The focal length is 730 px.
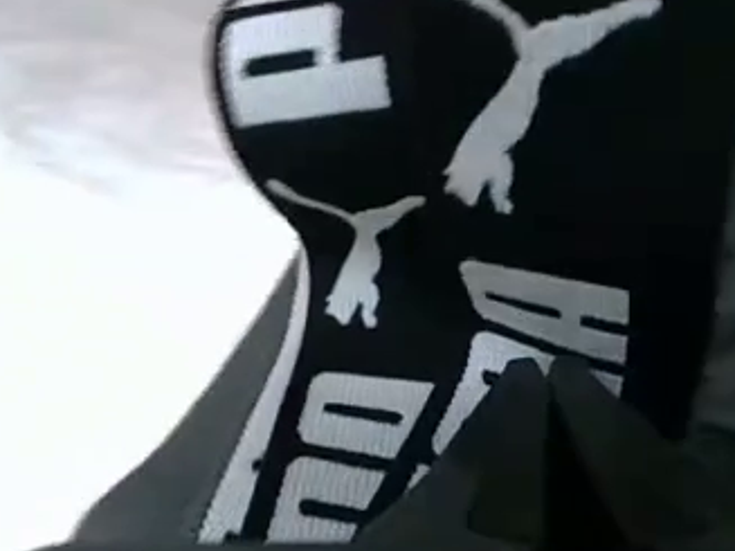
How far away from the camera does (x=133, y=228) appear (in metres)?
0.19

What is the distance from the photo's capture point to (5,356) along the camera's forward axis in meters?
0.18

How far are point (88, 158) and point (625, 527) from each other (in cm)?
17.5

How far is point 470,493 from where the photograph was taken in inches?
2.56

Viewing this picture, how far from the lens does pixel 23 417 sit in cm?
17.8

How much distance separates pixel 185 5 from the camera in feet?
0.69

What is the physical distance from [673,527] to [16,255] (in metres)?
0.18

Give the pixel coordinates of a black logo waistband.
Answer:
[425,201]

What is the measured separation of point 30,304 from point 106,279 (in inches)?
0.75

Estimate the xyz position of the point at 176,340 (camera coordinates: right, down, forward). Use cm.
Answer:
(-4.4, 1.5, 17.7)

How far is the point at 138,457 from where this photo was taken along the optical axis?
0.17 m

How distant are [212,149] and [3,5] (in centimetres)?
8.3

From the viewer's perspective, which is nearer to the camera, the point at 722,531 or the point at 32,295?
the point at 722,531

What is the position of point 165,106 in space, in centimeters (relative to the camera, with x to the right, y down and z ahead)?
(-5.2, -4.5, 20.1)

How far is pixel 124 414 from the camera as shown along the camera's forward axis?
0.17 meters

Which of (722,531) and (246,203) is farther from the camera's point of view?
(246,203)

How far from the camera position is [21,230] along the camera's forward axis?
19.6 centimetres
